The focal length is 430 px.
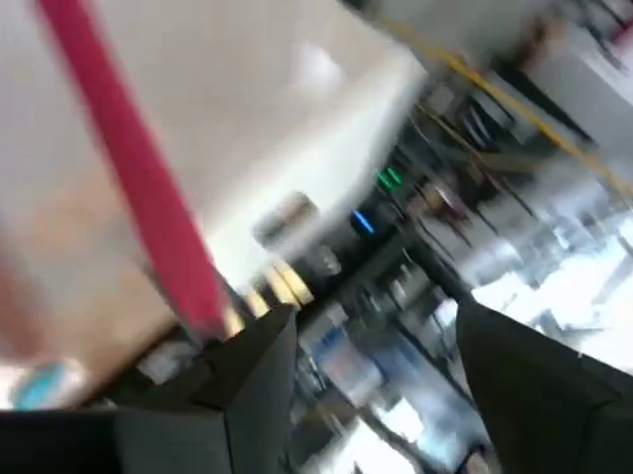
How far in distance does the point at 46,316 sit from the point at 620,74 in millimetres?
3678

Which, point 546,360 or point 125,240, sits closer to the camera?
point 546,360

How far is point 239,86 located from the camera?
164 millimetres

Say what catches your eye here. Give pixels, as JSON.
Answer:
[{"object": "red handle", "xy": [133, 171]}]

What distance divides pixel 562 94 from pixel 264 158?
11.838 ft

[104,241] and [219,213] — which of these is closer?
[219,213]

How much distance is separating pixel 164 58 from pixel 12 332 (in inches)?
9.33

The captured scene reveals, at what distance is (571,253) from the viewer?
10.777ft

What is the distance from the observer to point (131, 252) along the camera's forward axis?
0.328 meters

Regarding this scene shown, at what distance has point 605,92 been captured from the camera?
2943 millimetres

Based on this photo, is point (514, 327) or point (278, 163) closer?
point (514, 327)

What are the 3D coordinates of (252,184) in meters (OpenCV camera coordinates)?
(-0.024, -0.019, 0.161)

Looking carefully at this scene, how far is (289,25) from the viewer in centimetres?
18.0

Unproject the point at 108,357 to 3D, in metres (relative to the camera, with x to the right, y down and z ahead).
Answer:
(-0.237, 0.138, 0.494)

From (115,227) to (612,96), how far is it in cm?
359.9

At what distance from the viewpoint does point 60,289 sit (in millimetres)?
293

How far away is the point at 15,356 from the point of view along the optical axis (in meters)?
0.320

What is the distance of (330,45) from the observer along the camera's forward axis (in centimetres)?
18.5
